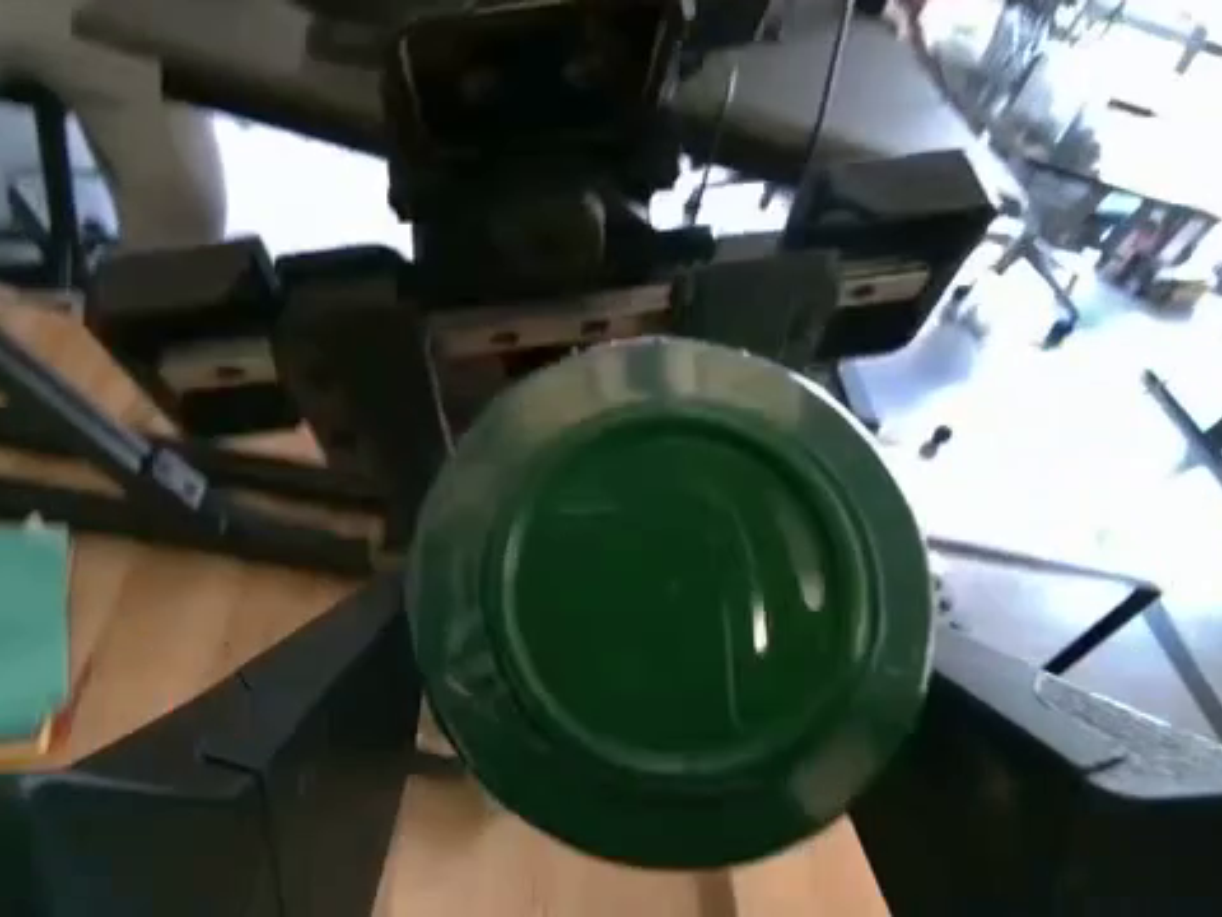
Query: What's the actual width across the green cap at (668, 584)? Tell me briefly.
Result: Somewhere near 4.4 cm.
